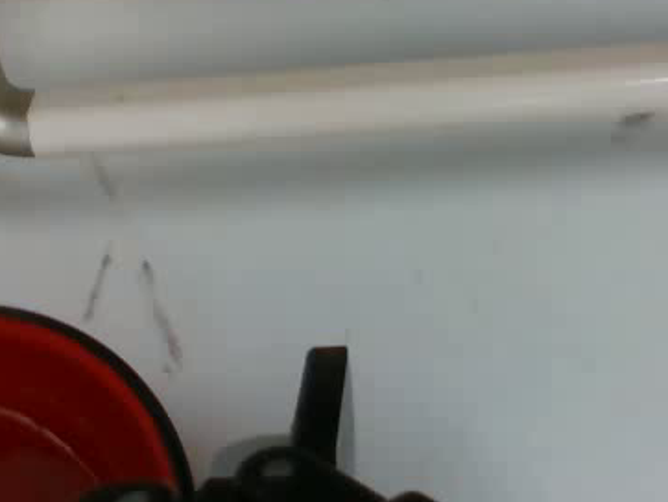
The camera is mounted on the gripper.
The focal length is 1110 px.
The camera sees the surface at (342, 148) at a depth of 37.9 cm.
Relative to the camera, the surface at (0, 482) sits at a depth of 36.3 cm.
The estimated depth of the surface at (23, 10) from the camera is 39.6 cm.
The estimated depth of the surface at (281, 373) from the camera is 36.2 cm.
